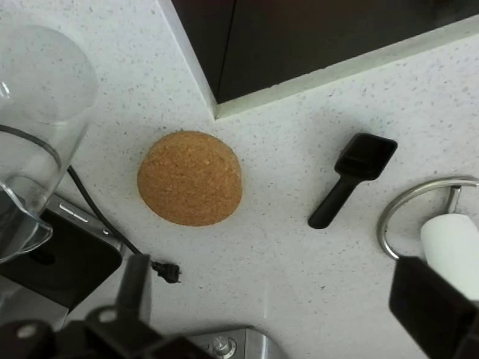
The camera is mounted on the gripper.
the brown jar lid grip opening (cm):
10.9
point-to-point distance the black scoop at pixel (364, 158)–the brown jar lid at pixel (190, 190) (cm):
17.9
